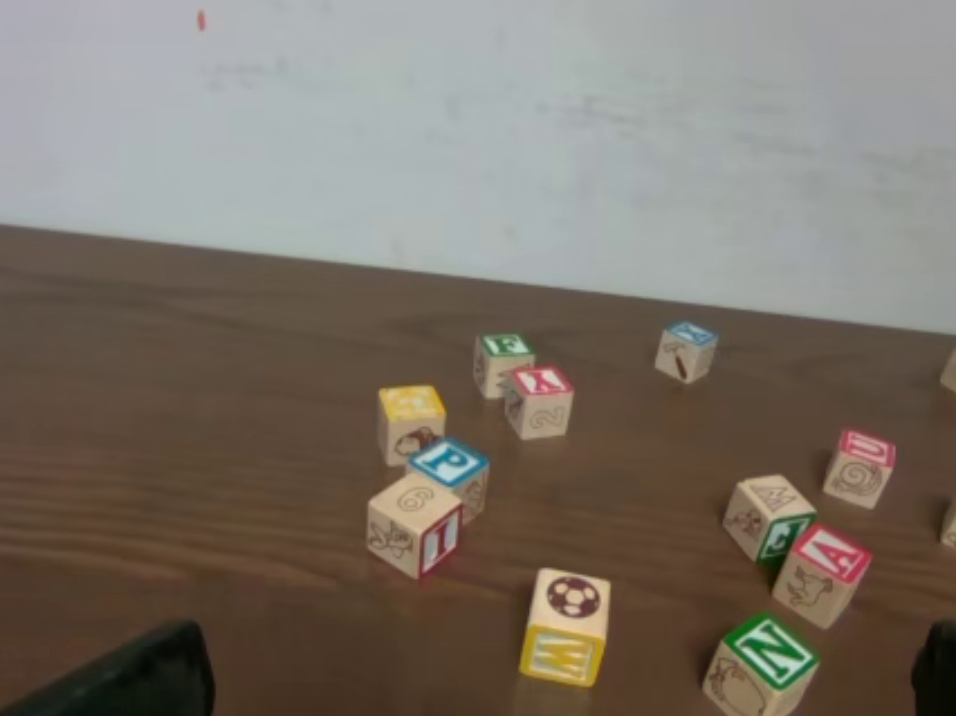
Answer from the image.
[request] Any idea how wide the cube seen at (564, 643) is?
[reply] It's about 3.0 cm across.
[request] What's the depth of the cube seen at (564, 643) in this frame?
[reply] Close to 27.4 cm.
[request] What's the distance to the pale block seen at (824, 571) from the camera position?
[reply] 32.2 cm or so.
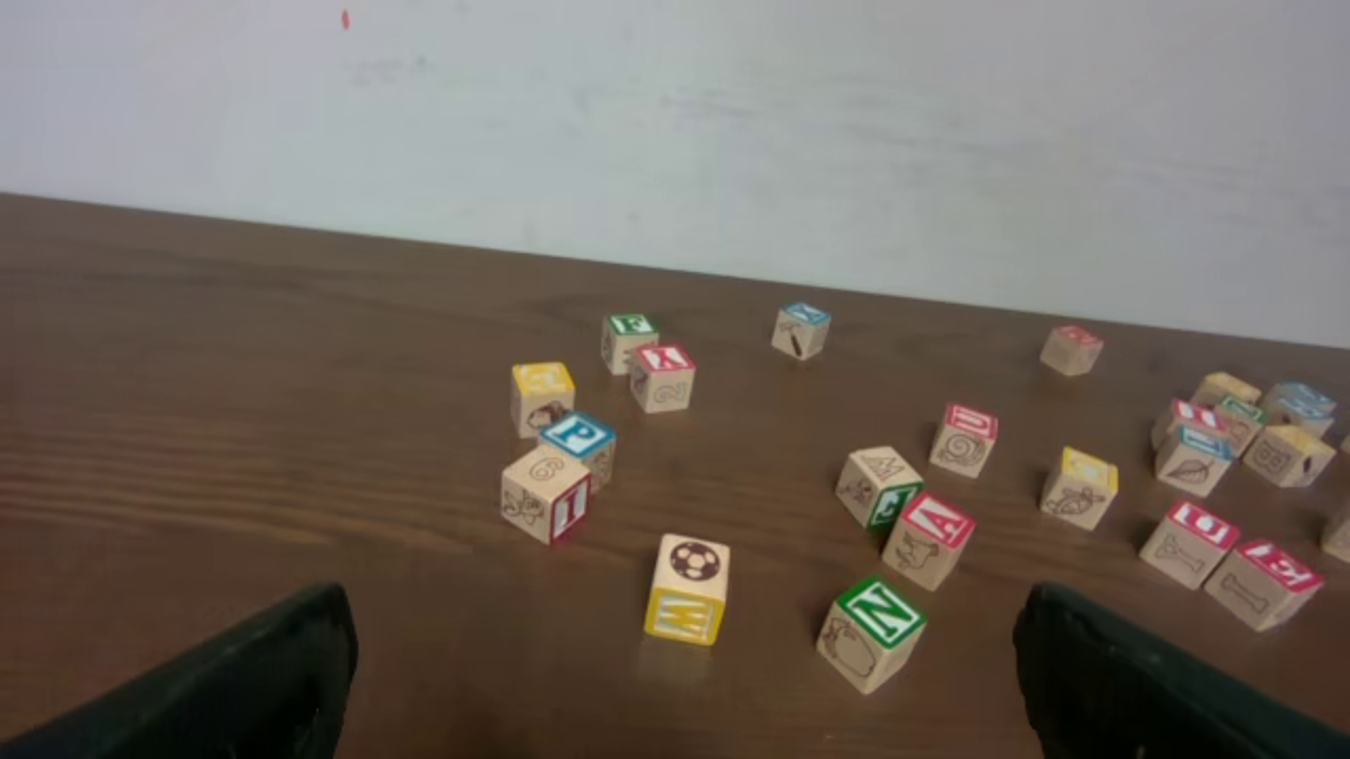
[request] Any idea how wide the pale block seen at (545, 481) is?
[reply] It's about 4.3 cm across.
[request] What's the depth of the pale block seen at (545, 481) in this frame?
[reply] Close to 31.3 cm.
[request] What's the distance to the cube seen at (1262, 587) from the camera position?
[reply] 33.7 cm or so.
